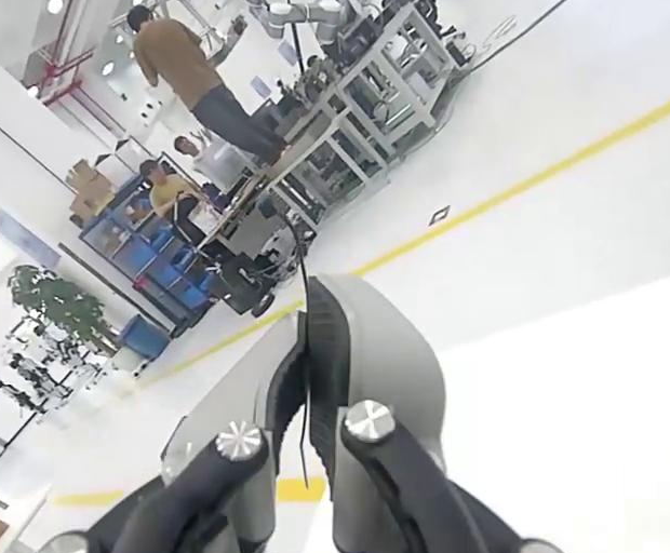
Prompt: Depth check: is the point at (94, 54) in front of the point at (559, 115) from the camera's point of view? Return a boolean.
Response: False

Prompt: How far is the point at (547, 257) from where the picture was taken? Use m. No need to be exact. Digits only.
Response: 1.8

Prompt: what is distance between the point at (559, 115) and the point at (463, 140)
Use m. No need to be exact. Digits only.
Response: 0.8

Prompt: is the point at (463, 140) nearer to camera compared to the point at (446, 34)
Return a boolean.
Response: True

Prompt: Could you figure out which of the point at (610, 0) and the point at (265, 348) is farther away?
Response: point at (610, 0)

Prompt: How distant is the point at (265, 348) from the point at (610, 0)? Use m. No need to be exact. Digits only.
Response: 3.9

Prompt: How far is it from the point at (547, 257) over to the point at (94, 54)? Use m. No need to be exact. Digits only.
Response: 6.9

